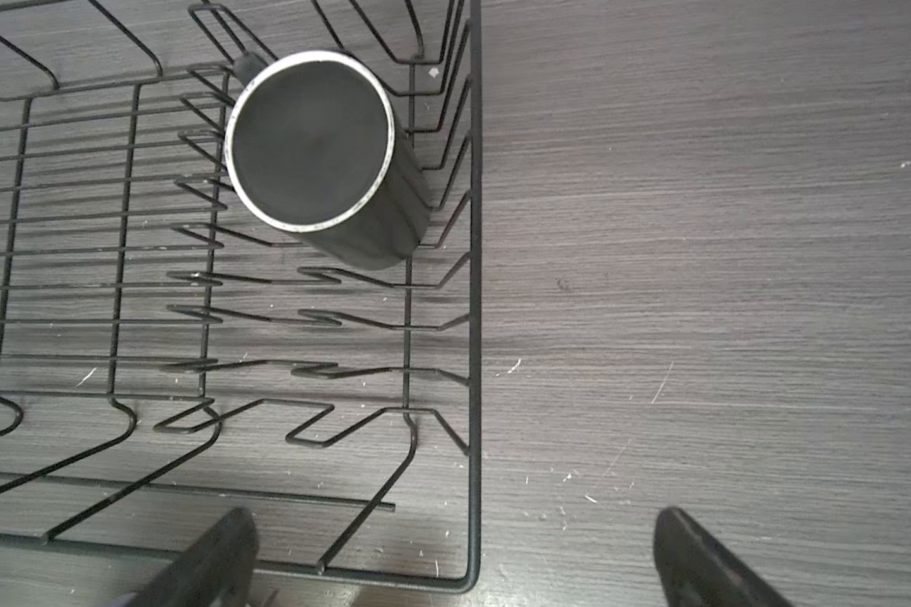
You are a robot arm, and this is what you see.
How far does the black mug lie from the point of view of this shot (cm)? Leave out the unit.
19.4
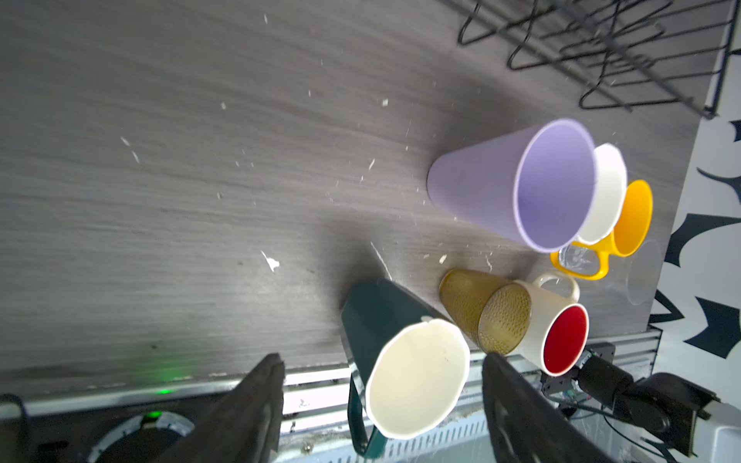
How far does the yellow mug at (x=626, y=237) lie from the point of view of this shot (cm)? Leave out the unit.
32.1
